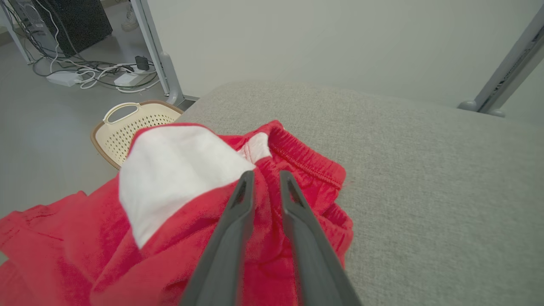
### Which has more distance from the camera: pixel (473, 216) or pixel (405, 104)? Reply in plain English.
Seen from the camera, of pixel (405, 104) and pixel (473, 216) the further one is pixel (405, 104).

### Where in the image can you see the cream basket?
(127, 123)

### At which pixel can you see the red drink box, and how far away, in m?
I can't answer that: there isn't a red drink box in the photo.

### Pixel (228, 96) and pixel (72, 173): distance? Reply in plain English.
Going straight from pixel (228, 96) to pixel (72, 173) covers 0.792 m.

